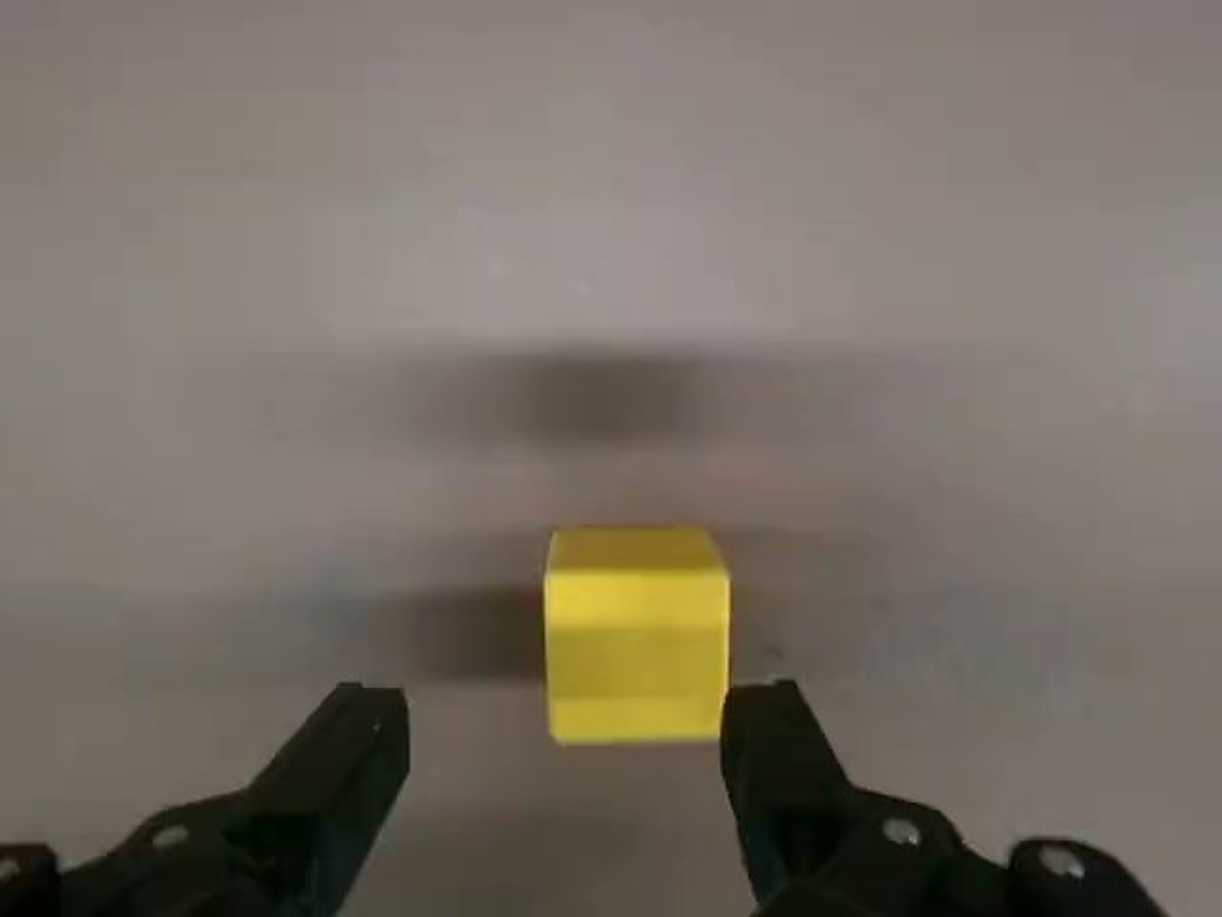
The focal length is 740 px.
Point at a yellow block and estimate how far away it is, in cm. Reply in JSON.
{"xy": [638, 635], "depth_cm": 19.8}
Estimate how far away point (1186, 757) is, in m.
0.266
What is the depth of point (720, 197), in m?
0.227
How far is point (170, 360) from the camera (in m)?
0.229
